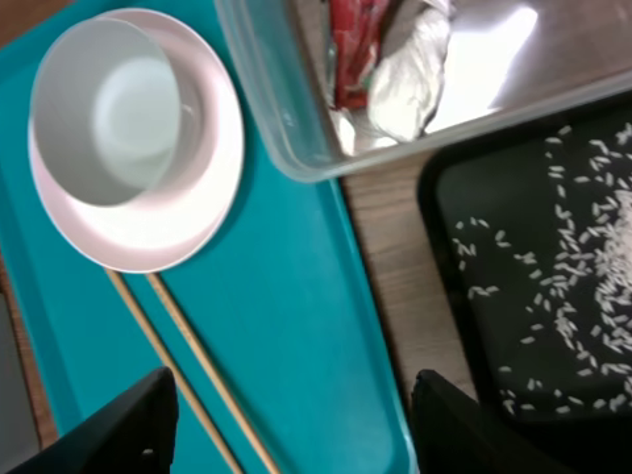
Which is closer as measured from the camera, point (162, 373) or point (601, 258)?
point (162, 373)

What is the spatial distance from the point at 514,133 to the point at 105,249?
0.962 feet

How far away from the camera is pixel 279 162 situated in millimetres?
188

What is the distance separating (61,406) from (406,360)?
0.303 metres

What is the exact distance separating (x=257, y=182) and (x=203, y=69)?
0.084 meters

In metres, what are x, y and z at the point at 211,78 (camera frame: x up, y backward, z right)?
(0.107, -0.282, -0.071)

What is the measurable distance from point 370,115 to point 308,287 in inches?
4.78

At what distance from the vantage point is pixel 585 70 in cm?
23.8

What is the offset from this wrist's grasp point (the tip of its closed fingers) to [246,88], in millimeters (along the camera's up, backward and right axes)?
(100, -94, -25)

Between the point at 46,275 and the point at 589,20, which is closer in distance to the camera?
the point at 589,20

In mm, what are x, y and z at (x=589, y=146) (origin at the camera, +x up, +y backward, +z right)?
(49, -240, 149)

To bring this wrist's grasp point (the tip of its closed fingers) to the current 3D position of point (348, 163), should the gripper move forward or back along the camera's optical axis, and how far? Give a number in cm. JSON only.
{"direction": "forward", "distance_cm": 8.8}

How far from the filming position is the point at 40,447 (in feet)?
1.291

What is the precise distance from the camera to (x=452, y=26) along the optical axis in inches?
9.93

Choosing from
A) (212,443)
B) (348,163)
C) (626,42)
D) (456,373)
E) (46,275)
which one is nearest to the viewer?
(348,163)

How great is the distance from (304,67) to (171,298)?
19.4cm

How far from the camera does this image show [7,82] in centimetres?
34.7

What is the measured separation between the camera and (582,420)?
0.259 m

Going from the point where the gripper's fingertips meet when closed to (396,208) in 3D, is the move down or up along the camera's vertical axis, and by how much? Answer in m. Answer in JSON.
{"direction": "up", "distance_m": 0.052}

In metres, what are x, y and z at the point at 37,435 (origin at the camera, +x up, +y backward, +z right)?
(-0.189, -0.391, -0.266)

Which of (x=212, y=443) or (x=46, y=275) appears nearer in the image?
(x=212, y=443)

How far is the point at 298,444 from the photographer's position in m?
0.314

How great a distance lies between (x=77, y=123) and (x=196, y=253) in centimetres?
13.1

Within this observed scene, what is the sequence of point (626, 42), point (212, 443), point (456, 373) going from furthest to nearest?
point (212, 443) > point (456, 373) > point (626, 42)

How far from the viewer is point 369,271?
0.286 m

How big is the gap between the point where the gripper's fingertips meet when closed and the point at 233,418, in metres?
0.259

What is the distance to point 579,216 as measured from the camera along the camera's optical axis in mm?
246
